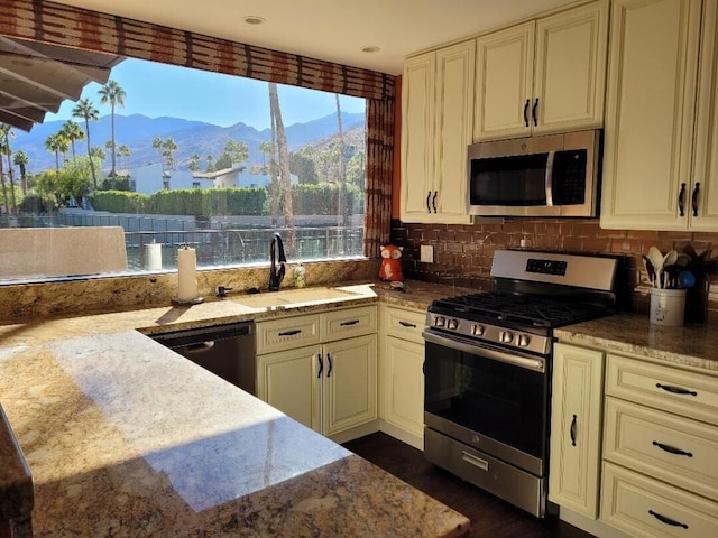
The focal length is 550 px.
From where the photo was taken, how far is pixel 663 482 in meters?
2.11

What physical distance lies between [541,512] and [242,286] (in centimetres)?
208

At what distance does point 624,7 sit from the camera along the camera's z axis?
7.90 feet

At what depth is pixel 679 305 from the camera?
237 cm

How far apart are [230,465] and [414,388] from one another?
7.16 ft

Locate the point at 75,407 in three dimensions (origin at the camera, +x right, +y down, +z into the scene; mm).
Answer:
(-729, 357, 1405)

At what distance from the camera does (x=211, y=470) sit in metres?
1.06

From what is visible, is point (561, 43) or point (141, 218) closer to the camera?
point (561, 43)

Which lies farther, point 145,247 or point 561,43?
point 145,247

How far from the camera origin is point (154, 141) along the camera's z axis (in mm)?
3146

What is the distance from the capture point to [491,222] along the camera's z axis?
3.27 meters

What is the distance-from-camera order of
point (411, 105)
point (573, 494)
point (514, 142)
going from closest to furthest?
point (573, 494)
point (514, 142)
point (411, 105)

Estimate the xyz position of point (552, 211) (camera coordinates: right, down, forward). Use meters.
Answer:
(0.95, -0.28, 2.69)

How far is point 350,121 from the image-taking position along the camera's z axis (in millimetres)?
3986

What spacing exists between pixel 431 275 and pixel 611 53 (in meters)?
1.83

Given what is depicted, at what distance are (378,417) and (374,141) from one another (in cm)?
192

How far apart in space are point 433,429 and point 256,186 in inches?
74.9

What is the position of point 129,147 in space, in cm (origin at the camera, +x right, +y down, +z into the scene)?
(-127, -67, 302)

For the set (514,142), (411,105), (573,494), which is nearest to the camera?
(573,494)

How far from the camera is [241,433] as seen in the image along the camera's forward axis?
1.23 metres

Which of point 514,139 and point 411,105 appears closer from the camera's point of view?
point 514,139

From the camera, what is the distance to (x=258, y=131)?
3.60m

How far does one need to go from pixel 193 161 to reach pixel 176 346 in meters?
1.29
